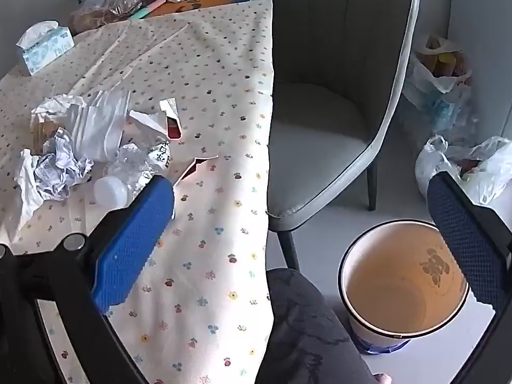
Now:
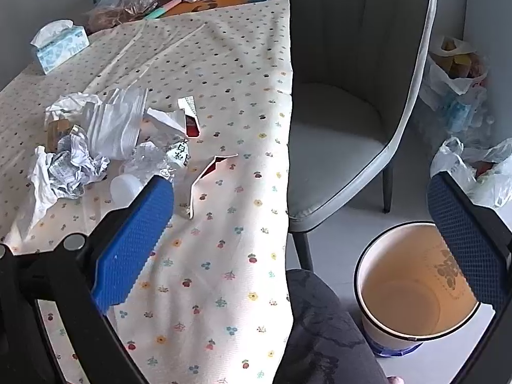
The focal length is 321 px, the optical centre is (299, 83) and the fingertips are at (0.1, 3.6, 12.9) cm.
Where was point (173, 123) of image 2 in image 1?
[155, 125]
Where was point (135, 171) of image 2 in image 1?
[118, 172]
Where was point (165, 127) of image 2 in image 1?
[147, 129]
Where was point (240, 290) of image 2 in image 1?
[221, 289]
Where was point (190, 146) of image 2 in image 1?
[171, 147]
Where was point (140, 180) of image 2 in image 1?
[123, 181]
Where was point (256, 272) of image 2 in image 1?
[236, 272]
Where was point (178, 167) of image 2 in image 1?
[160, 169]
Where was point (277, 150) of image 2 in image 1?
[257, 152]
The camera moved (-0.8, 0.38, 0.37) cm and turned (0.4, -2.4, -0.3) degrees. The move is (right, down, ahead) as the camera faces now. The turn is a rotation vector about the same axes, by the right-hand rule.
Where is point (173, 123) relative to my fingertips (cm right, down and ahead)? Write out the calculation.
Same point in image 1: (155, 125)
Lens distortion: too large to triangulate
Depth ≈ 32.6 cm
Right of the camera ≈ -13.5 cm
Down from the camera ≈ 4.3 cm
Offset = (right, down, depth) - fingertips = (-13.5, 4.3, 32.6) - (0.1, 3.6, 12.9) = (-13.6, 0.7, 19.7) cm
Would closing now pinch that exact spot? no
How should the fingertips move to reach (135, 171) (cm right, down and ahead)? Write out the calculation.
Same point in image 1: (118, 172)
Lens distortion: too large to triangulate
Depth ≈ 27.6 cm
Right of the camera ≈ -16.0 cm
Down from the camera ≈ 8.5 cm
Offset = (right, down, depth) - fingertips = (-16.0, 8.5, 27.6) - (0.1, 3.6, 12.9) = (-16.1, 4.9, 14.7) cm
Would closing now pinch that exact spot? no
